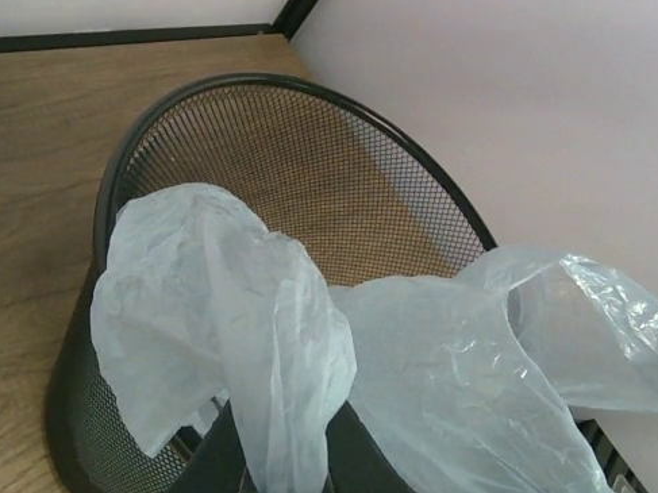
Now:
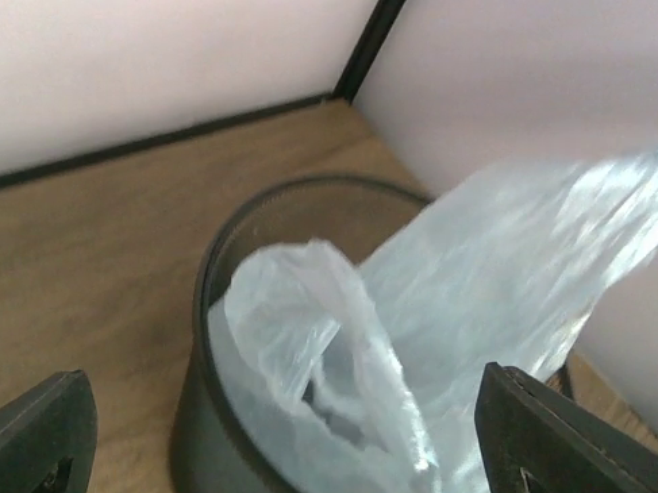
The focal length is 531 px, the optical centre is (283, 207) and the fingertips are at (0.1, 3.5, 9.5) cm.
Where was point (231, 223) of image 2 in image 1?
[145, 123]
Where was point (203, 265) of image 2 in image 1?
[112, 167]
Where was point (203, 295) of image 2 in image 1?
[110, 199]
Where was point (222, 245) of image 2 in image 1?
[135, 147]
